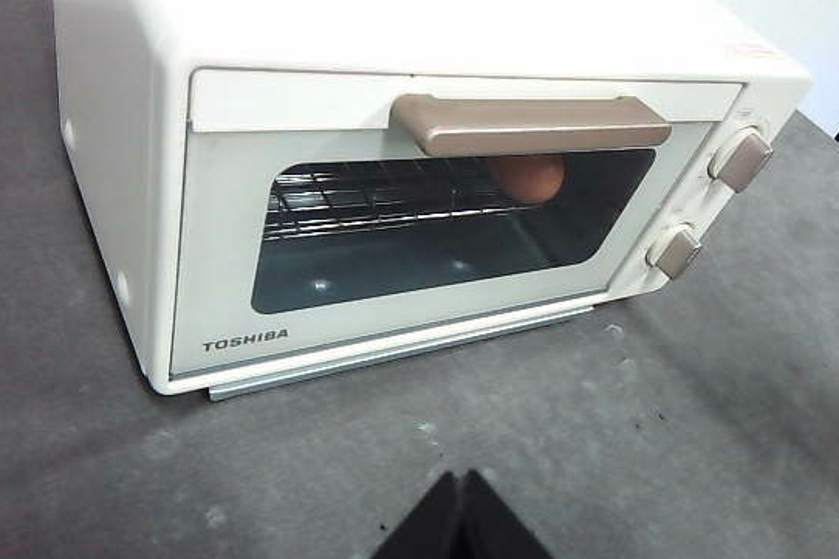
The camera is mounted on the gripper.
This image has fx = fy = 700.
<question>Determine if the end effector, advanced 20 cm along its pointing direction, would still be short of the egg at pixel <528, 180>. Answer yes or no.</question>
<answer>yes</answer>
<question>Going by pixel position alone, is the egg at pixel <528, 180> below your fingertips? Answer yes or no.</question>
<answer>no</answer>
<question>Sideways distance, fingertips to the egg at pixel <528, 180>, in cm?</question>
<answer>right by 3.3 cm</answer>
